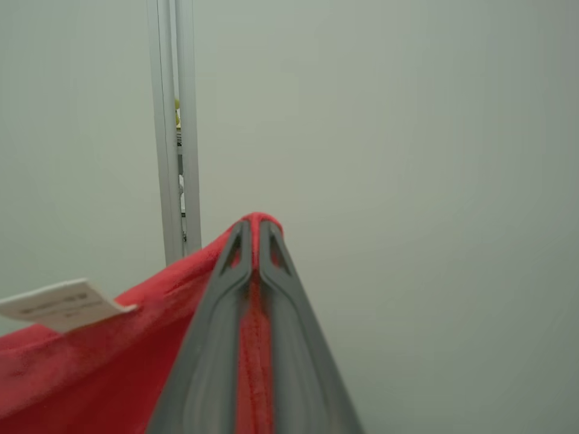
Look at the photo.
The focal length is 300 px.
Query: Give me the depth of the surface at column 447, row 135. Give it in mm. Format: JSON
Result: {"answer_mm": 560}
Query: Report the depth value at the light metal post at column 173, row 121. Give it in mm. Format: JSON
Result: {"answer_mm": 539}
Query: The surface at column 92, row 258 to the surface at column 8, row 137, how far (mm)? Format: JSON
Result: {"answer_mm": 289}
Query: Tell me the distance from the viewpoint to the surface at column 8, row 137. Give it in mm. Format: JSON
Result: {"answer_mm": 508}
